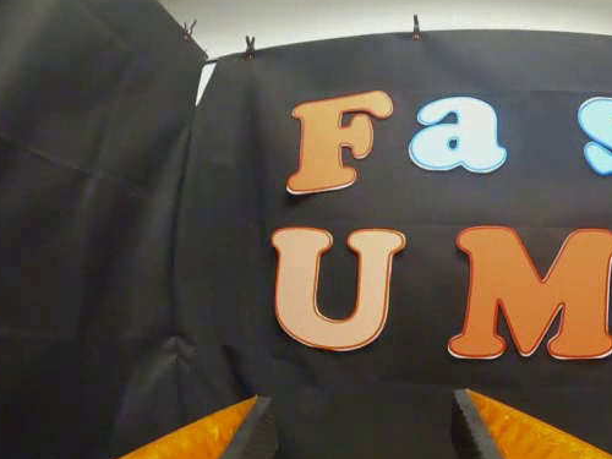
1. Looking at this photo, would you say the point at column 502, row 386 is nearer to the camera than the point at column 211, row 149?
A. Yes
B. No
A
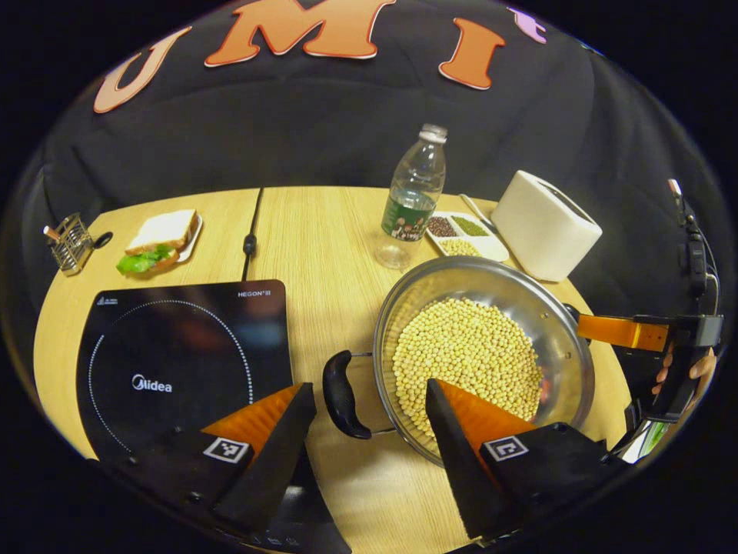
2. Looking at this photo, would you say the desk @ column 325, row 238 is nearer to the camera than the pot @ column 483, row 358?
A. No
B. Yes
A
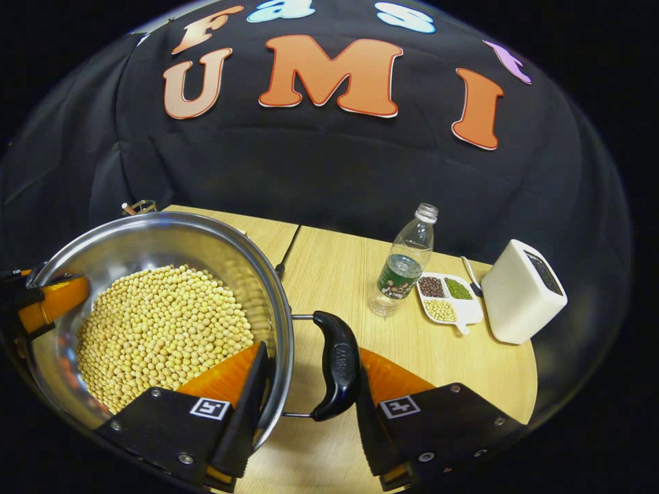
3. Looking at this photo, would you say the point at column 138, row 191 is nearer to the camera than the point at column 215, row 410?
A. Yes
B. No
B
